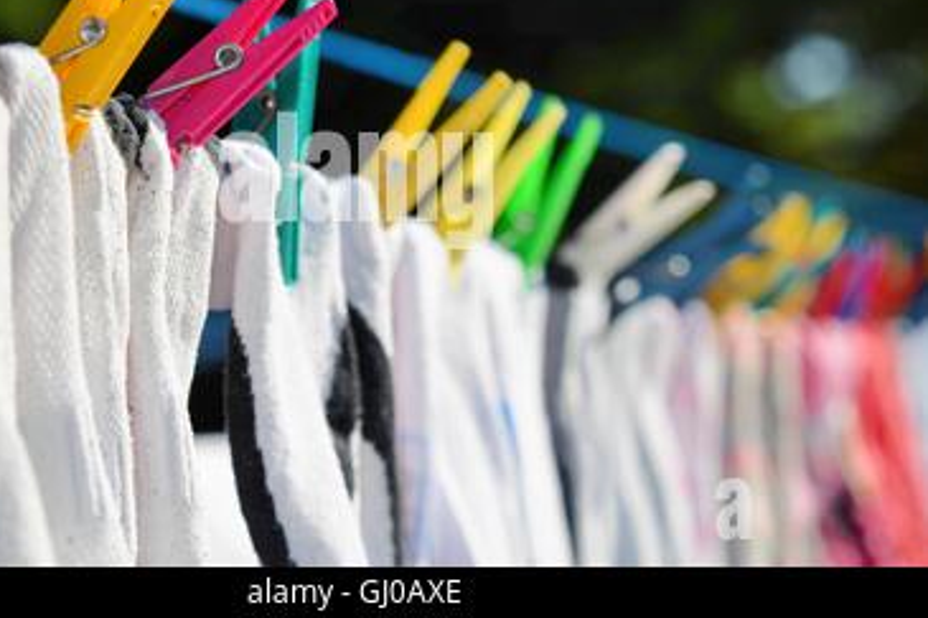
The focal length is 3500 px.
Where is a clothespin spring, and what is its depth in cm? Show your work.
Location: (222, 67)
Endpoints: (141, 103), (242, 52)
Size in pixels = √((242 − 141)² + (103 − 52)²) = 113 px
True size ≈ 2.9 cm
Depth = focal length × true size / size in pixels = 3500 × 2.9 / 113 = 89.8 cm
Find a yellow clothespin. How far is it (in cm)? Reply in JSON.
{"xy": [113, 21], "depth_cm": 85.8}
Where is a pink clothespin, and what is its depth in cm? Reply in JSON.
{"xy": [235, 62], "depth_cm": 89.4}
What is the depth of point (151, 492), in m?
0.865
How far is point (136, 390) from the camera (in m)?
0.867
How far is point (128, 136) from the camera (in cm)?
86.3
